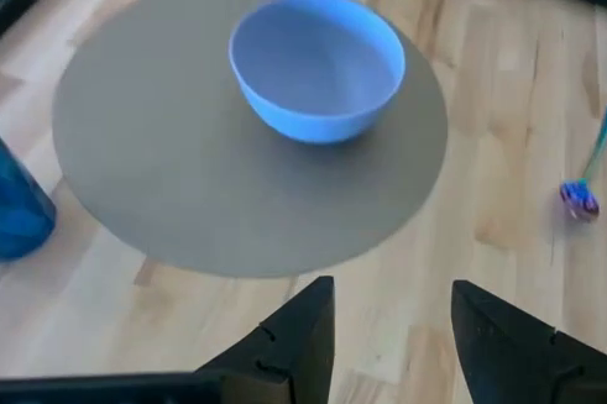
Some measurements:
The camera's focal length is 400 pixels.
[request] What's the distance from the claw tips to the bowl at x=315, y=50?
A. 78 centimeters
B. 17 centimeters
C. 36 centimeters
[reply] C
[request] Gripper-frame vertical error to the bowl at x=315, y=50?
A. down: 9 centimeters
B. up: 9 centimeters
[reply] B
